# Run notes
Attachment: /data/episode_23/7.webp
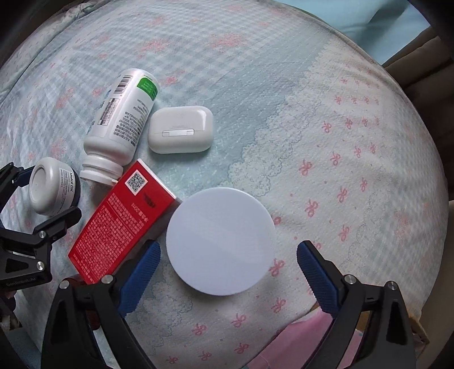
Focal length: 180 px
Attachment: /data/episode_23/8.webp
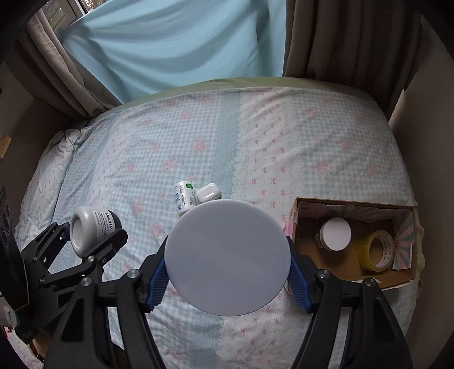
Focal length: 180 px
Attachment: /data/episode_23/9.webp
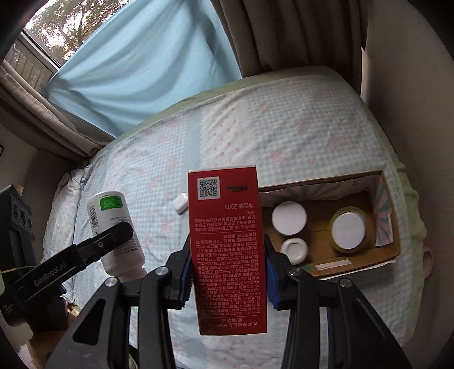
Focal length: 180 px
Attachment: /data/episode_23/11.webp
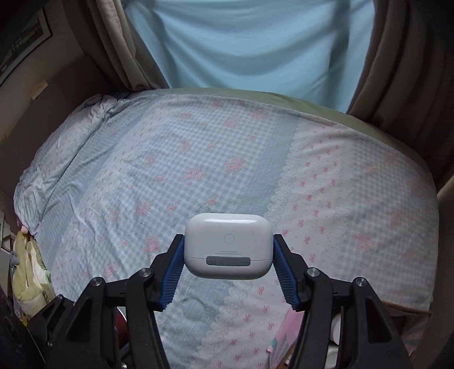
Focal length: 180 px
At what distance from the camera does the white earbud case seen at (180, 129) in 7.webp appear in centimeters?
I'd estimate 13.2 centimetres.
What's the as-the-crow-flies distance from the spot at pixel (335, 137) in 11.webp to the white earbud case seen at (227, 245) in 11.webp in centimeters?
approx 47.8 centimetres
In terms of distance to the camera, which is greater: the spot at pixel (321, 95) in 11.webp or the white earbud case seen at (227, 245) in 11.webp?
The spot at pixel (321, 95) in 11.webp lies farther out.
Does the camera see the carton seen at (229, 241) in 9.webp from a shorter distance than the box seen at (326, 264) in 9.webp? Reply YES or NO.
YES
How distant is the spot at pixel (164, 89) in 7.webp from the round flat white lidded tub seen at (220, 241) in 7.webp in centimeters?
They're about 16.3 centimetres apart.
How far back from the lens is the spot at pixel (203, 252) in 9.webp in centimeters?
The spot at pixel (203, 252) in 9.webp sits about 9.0 centimetres away.
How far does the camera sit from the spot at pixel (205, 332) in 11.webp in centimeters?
It's 25.9 centimetres away.
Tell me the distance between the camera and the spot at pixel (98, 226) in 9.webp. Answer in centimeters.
Depth: 13.5 centimetres.
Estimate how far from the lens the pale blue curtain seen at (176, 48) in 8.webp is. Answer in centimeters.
About 63.7 centimetres.
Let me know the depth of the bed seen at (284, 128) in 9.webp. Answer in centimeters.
I'd estimate 46.5 centimetres.
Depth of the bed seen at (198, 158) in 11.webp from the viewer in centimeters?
45.8 centimetres.
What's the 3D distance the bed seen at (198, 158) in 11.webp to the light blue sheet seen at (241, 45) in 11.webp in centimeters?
Estimated: 63.5 centimetres.
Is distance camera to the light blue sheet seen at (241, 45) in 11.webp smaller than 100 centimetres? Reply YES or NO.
YES
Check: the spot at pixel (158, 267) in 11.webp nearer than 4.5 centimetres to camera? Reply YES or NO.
NO
